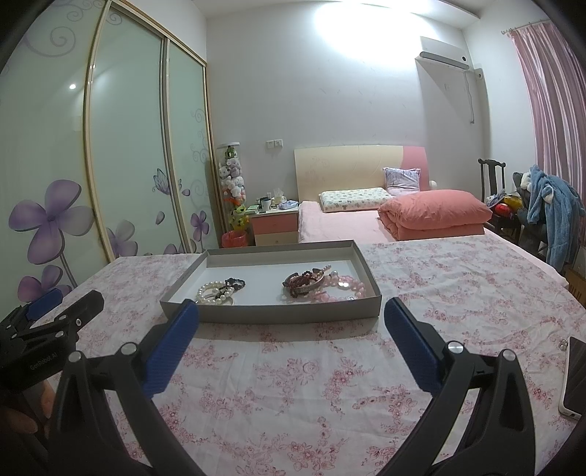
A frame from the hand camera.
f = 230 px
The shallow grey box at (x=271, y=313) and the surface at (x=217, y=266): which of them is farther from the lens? The more distant is the surface at (x=217, y=266).
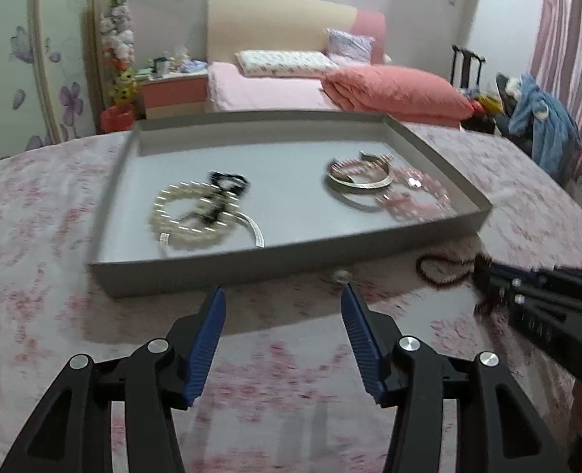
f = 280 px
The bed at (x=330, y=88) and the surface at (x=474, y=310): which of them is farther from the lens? The more distant is the bed at (x=330, y=88).
